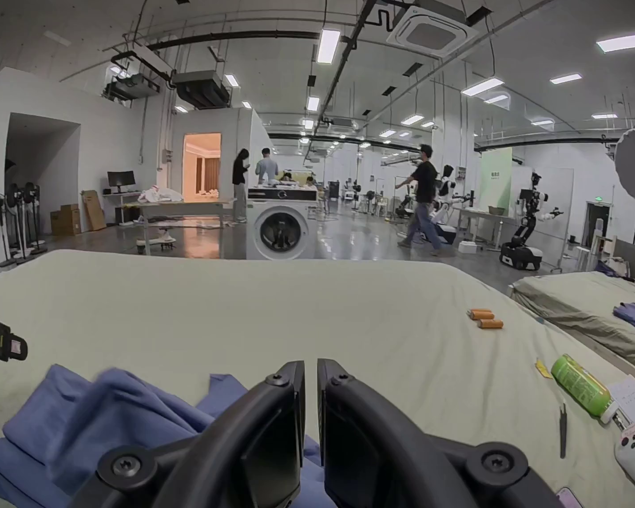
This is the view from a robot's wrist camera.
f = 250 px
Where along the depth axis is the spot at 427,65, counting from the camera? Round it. Approximately 20 feet.
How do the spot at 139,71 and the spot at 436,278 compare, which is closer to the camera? The spot at 436,278.
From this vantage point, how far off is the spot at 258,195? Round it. Approximately 7 feet.
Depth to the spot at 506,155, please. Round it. Approximately 13 feet.
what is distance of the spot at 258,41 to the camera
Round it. Approximately 18 feet.
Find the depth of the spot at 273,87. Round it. Approximately 24 feet.
